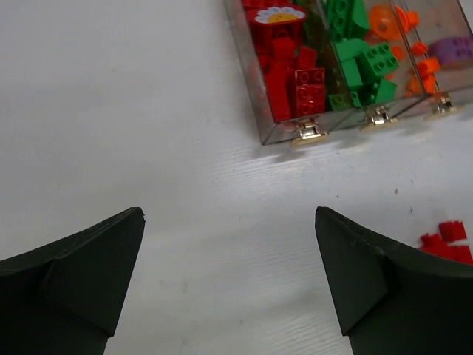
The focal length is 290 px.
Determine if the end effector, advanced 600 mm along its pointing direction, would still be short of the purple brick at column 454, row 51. No
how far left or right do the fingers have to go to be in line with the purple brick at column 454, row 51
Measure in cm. 26.8 cm to the right
